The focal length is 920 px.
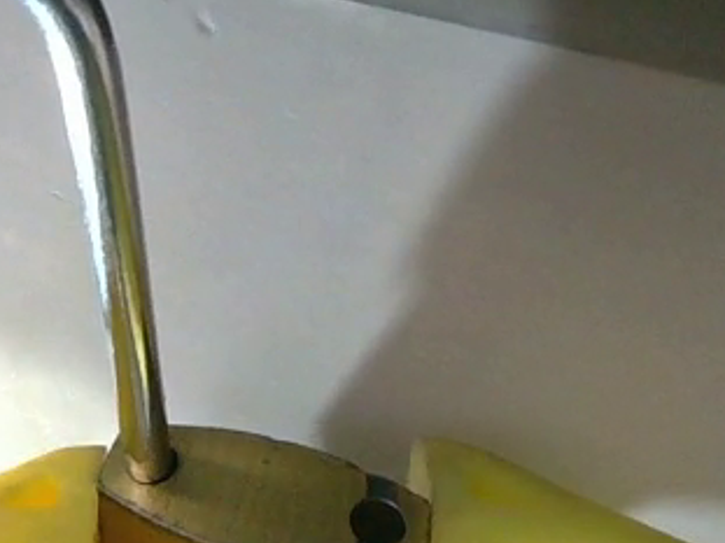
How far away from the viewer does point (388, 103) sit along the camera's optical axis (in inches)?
3.89

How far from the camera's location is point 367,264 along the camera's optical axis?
4.01 inches

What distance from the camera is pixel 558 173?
0.096m

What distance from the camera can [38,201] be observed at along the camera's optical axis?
11.1 centimetres

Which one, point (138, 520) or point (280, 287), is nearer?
point (138, 520)

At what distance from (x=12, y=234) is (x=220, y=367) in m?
0.032

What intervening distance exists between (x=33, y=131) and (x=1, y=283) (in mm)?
20

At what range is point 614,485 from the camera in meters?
0.099

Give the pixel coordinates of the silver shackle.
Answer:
[101,140]

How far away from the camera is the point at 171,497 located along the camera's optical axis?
3.23 inches

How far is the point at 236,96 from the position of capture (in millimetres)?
103

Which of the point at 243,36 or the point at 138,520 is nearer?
the point at 138,520

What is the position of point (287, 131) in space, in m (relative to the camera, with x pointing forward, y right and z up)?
(0.102, -0.008, 0.016)

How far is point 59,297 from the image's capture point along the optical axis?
4.40 inches

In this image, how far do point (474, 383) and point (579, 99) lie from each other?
1.24 inches

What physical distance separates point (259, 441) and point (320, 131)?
0.034 meters

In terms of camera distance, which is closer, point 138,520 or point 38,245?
point 138,520

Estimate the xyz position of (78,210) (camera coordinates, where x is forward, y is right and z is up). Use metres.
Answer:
(0.110, -0.035, 0.007)
